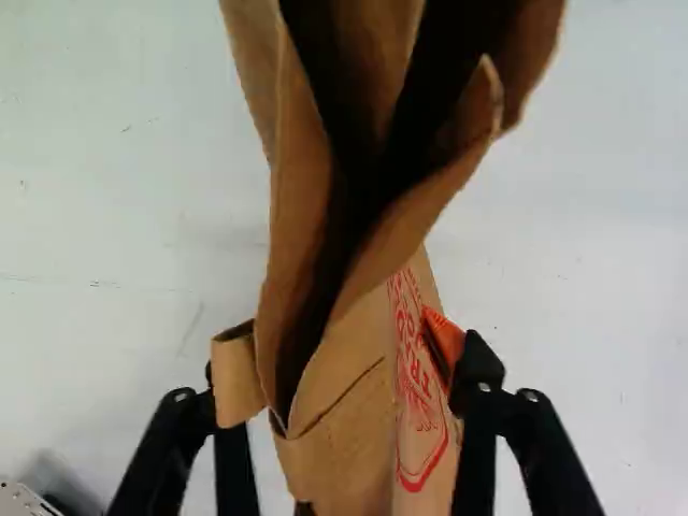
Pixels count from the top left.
1. Determine the distance from the spot at pixel (632, 241) to the spot at pixel (117, 117). Use cm. Round it. Digits only.
79
2. Determine the distance from the spot at pixel (581, 71) to the spot at pixel (220, 230). Use cm. Round it. Digits only.
58
3. Determine the distance from the spot at pixel (425, 358) to the spot at pixel (646, 281). Use cm. Round it. Digits only.
48
